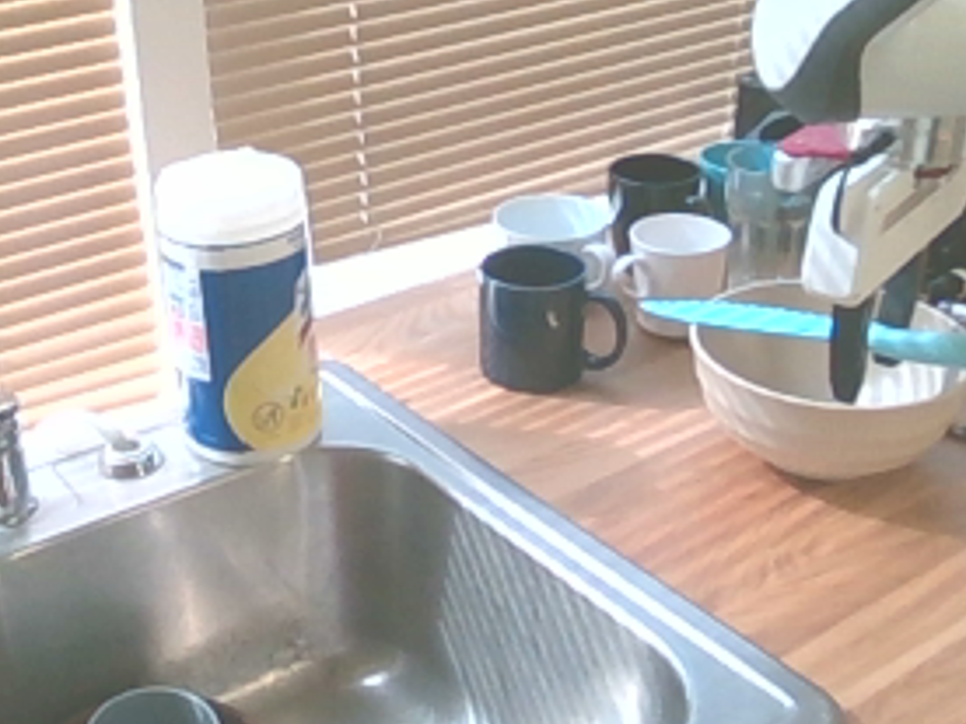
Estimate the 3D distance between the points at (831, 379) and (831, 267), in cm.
11.9
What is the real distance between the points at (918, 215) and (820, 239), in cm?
9.8
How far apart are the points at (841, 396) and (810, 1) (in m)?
0.322
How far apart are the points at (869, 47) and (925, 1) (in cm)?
5.2
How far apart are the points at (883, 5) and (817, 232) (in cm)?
21.1
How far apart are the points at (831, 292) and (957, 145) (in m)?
0.118
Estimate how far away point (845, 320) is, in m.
0.897
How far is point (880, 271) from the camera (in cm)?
86.4
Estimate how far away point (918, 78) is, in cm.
73.2
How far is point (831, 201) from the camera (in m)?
0.825
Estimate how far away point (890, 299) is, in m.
0.967
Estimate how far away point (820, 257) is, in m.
0.845
